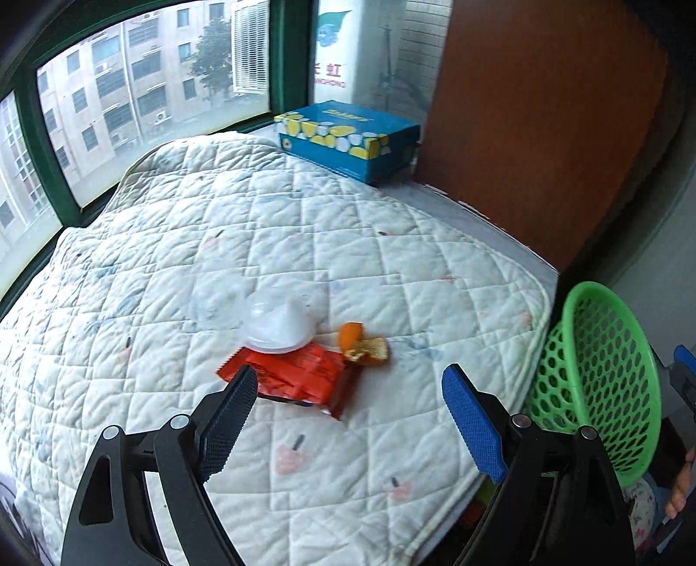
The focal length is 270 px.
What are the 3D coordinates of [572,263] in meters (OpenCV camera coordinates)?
(0.348, -0.050, 0.304)

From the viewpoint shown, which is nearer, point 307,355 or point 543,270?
point 307,355

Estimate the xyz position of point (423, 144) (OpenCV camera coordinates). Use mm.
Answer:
(122, -243, 369)

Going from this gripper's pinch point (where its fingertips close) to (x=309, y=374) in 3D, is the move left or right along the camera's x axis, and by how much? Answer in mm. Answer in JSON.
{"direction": "left", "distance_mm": 28}

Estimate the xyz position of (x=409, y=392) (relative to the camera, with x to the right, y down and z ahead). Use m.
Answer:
(0.054, 0.084, 0.219)

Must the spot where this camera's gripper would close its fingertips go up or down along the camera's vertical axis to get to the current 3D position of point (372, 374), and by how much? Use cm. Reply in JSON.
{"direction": "down", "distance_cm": 3.4}

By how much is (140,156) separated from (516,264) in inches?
29.87

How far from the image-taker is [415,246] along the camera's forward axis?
322mm

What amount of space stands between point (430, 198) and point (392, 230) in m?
0.128

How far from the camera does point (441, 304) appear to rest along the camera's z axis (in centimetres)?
27.4

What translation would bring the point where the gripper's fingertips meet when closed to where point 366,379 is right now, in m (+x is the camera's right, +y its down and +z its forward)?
(0.017, 0.037, 0.095)

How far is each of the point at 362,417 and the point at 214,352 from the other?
148mm

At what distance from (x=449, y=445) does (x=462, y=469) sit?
0.026 metres

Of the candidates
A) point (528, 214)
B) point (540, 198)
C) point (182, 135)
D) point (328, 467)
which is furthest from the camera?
point (182, 135)

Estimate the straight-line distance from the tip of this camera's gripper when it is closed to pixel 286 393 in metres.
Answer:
0.081

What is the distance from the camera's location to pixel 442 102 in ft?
0.975

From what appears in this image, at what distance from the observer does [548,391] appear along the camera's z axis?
217 mm

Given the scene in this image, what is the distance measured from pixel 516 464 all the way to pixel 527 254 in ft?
1.294

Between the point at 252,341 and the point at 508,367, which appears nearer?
the point at 252,341

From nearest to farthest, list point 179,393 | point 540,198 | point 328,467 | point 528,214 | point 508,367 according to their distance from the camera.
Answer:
point 328,467 < point 179,393 < point 508,367 < point 540,198 < point 528,214

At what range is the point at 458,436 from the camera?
0.193 meters

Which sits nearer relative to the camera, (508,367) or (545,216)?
(508,367)

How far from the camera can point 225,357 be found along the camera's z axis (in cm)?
22.8

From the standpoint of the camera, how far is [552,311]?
29.2 cm

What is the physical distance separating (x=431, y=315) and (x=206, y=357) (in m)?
0.227

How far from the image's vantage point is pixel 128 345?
220 millimetres

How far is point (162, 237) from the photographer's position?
0.316 meters
